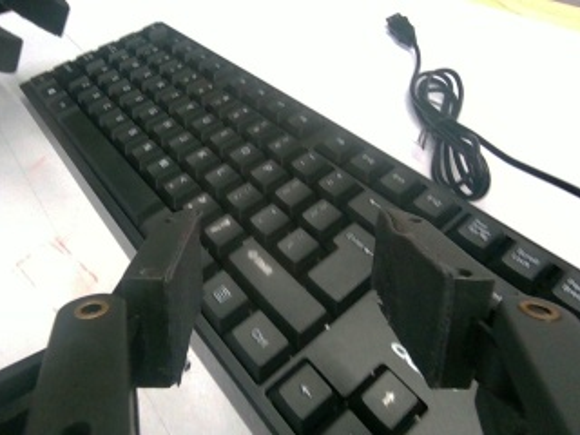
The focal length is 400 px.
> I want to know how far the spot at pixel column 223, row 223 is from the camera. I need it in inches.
7.0 inches.
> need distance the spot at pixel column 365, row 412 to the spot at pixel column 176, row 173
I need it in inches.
5.5 inches.
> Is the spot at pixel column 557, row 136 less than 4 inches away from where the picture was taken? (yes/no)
No.
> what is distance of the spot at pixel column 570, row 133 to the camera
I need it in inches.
9.8 inches.
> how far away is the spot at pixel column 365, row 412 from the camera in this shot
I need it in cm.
13.0 centimetres.
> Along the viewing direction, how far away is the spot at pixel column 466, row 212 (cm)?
18.0 centimetres.
